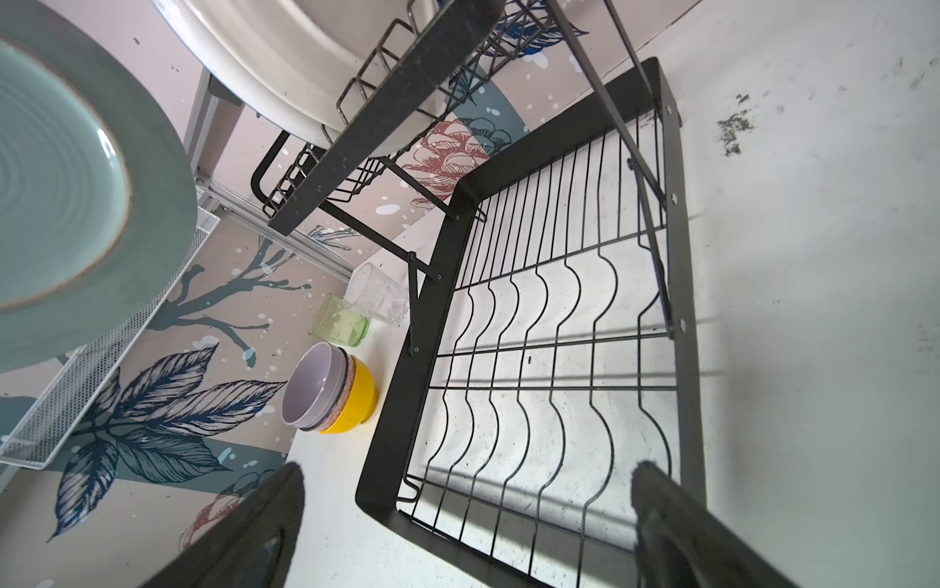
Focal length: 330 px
Question: If a person carried the yellow bowl at (364, 395) to the pale green plate at (96, 178), would they be moving it farther from the camera or closer to the camera?
Answer: closer

Question: If the robot picked up the yellow bowl at (364, 395), which way would it have to carry it in the image to reach the pale green plate at (96, 178), down or up?
Answer: up

Question: The yellow bowl at (364, 395) stays put; if you carried the pale green plate at (96, 178) there, would you move it right or left across the image?
Answer: right

